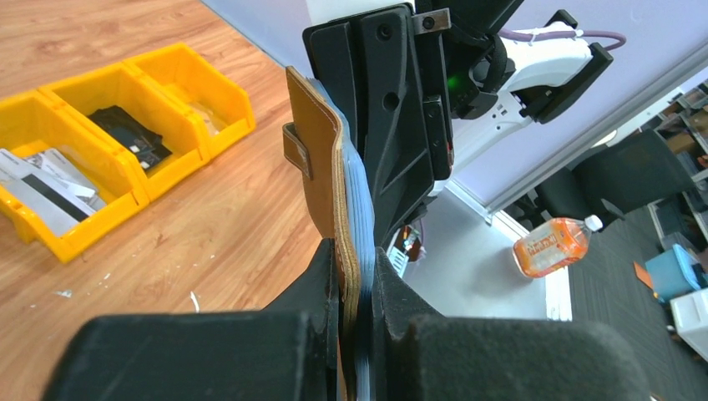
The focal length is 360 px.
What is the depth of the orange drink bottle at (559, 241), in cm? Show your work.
Physical size ≈ 20.2 cm
Opposite edges: (516, 261), (602, 223)
Size in pixels = √((602 − 516)² + (261 − 223)²) = 94 px
Depth = focal length × physical size / size in pixels = 360 × 20.2 / 94 = 77.4 cm
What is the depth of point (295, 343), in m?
0.038
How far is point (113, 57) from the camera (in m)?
0.614
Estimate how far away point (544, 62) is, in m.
0.383
